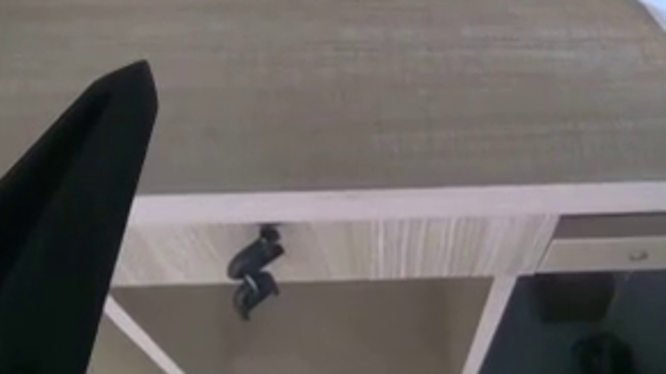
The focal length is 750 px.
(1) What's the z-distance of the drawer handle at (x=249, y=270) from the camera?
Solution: 352mm
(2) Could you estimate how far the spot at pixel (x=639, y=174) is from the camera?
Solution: 304mm
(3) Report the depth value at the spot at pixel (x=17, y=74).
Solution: 341mm
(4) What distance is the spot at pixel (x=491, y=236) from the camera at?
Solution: 385mm
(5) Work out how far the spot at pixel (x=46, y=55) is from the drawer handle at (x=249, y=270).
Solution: 135mm
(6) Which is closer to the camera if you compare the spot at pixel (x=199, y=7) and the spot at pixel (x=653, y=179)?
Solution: the spot at pixel (x=653, y=179)
